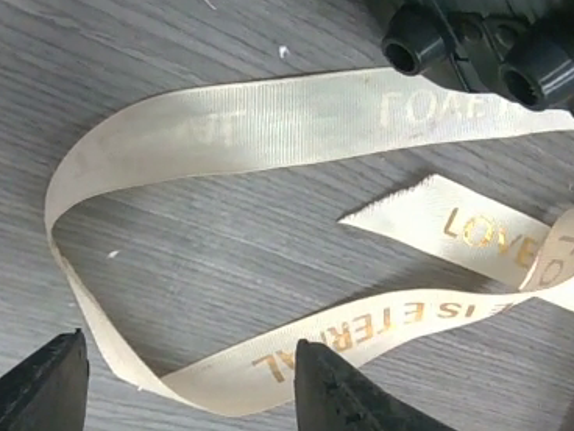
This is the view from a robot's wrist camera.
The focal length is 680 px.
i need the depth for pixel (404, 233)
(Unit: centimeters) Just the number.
23.1
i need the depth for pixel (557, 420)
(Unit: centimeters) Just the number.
30.3
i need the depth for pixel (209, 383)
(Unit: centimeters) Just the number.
21.3
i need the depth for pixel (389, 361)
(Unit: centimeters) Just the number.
24.6
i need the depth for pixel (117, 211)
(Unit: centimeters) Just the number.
18.3
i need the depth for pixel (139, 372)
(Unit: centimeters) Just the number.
19.7
